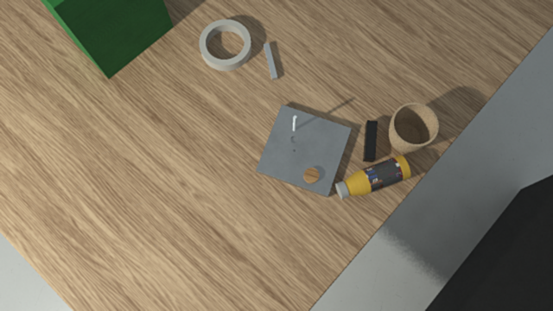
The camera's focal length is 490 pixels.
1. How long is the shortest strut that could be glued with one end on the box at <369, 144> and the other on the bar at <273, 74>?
19 cm
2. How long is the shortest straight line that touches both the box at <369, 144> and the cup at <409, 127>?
2 cm
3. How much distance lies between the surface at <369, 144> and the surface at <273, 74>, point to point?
23 cm
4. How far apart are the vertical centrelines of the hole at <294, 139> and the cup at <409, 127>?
21 cm
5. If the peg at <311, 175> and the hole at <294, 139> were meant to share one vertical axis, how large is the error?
8 cm
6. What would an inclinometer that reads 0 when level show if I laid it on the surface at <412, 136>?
0°
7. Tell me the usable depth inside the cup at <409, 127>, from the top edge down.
7 cm
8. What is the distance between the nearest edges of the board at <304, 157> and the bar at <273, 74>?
6 cm
